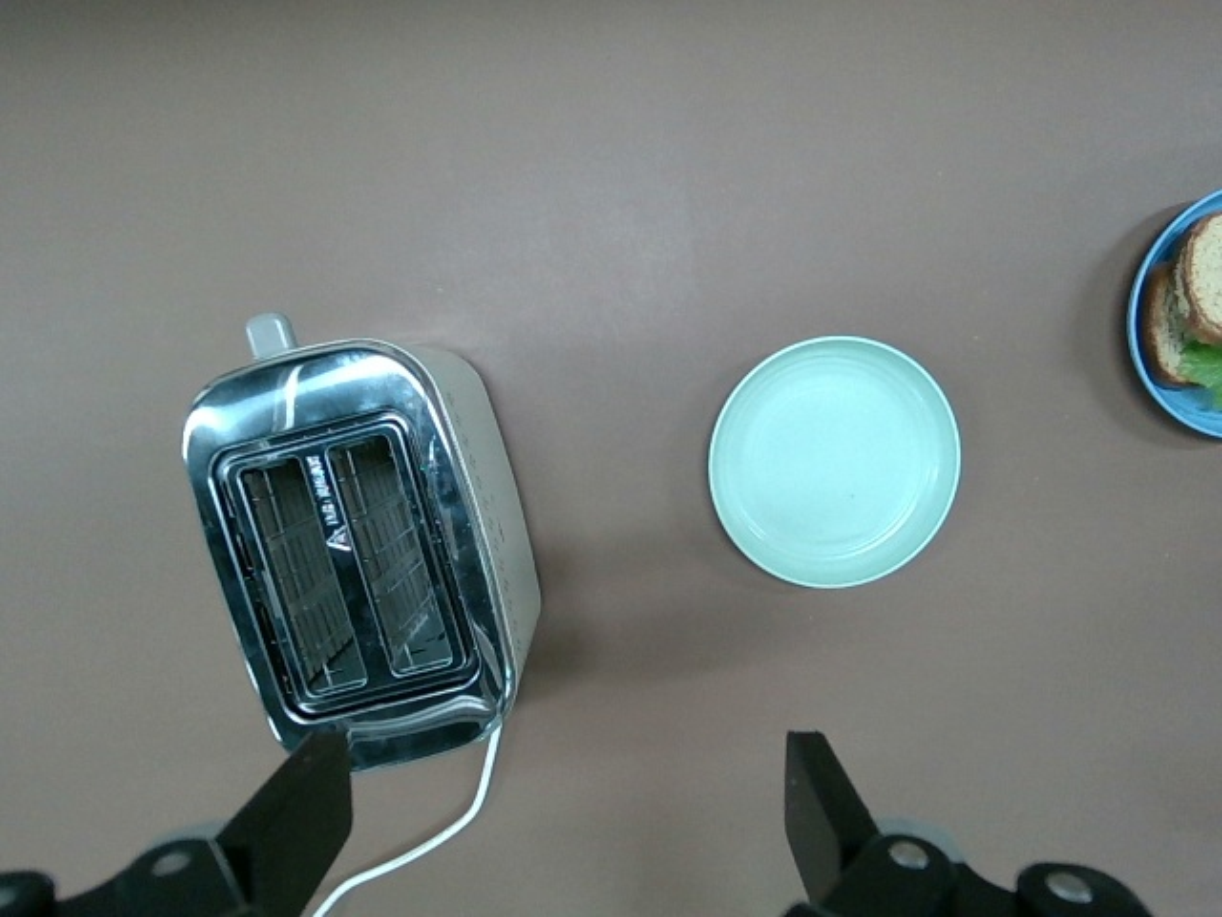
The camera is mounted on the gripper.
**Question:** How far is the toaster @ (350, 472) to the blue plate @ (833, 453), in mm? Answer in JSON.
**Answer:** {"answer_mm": 367}

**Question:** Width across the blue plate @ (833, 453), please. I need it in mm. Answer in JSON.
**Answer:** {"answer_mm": 197}

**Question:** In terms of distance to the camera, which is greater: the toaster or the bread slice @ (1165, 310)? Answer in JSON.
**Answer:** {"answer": "bread slice"}

